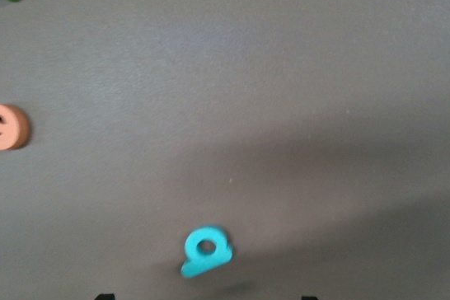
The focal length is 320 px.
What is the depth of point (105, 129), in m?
0.180
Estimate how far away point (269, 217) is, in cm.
18.5
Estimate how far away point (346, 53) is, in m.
0.164
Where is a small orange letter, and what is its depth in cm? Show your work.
Position in the image: (1, 126)
Endpoints: (1, 104), (1, 150)
Apparent span = 150 - 104 = 46 px
True span ≈ 2.6 cm
Distance = focal length * true span / apparent span = 320 * 2.6 / 46 = 18.1 cm
